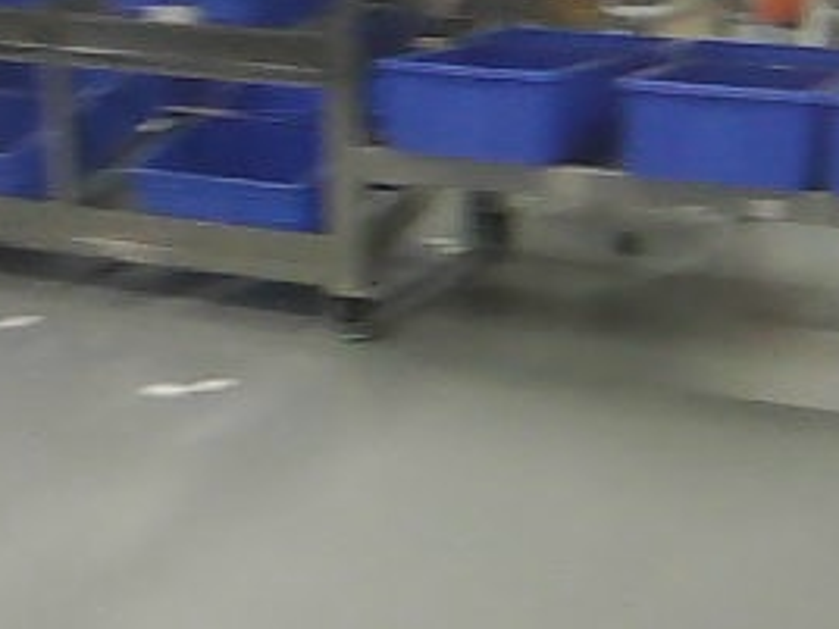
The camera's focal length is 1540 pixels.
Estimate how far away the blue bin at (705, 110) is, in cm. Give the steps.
Physical size: about 33.4 cm
Opposite edges: (625, 103), (822, 121)
Size in pixels = sqrt((822 - 625)^2 + (121 - 103)^2) = 198 px
Distance = focal length * physical size / size in pixels = 1540 * 33.4 / 198 = 259.8 cm
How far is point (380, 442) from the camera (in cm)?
252.4
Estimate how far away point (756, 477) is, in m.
2.42
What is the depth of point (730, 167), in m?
2.62
